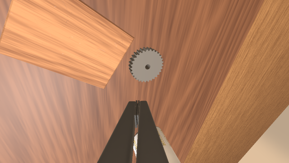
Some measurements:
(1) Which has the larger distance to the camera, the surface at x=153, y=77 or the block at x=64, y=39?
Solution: the surface at x=153, y=77
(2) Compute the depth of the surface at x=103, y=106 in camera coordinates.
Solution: approximately 7.0 in
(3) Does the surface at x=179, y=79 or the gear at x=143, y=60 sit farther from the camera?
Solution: the surface at x=179, y=79
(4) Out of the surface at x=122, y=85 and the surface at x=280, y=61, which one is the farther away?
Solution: the surface at x=280, y=61
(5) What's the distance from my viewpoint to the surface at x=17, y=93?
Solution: approximately 5.0 in
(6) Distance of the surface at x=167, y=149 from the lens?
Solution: approximately 7.8 in
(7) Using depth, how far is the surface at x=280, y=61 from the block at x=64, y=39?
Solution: approximately 105.0 in
